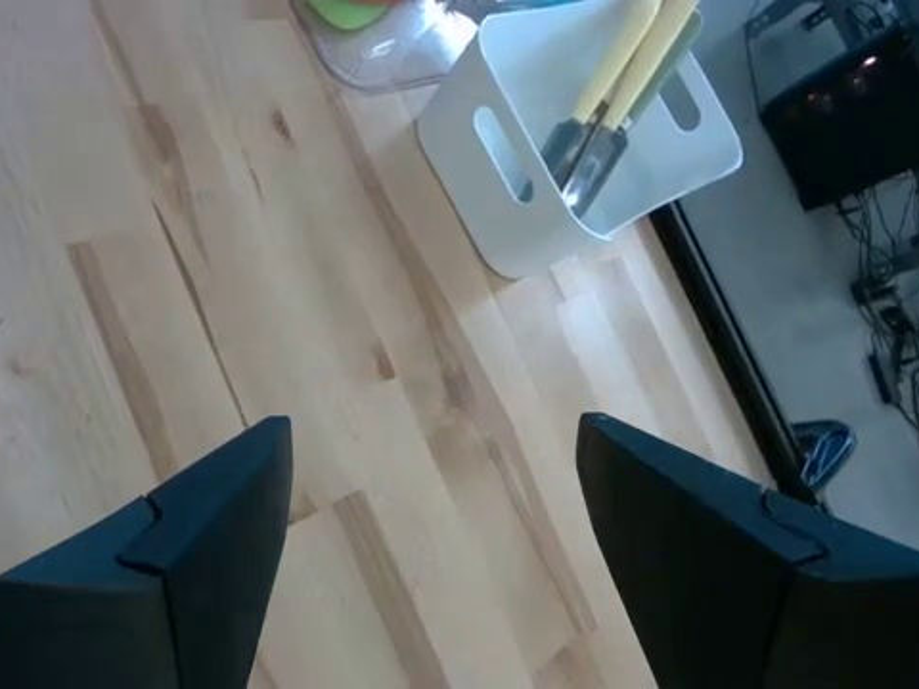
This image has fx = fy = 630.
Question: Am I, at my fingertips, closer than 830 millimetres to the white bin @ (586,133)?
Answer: yep

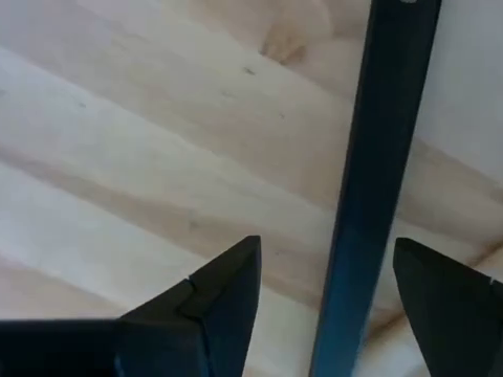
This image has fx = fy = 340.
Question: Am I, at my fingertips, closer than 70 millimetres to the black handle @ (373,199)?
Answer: yep

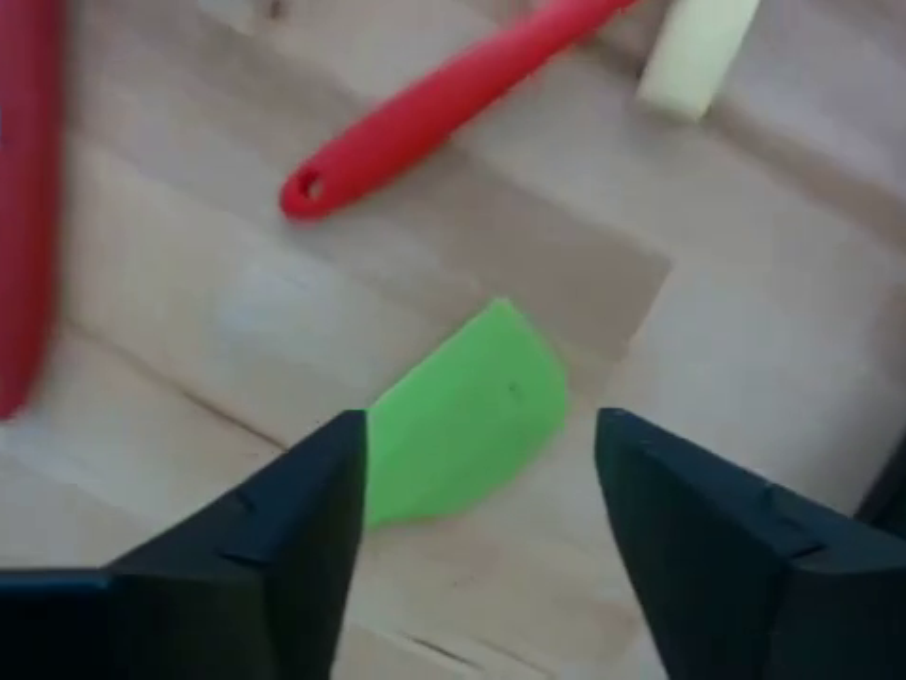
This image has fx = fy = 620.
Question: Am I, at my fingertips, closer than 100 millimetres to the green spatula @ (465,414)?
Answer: yep

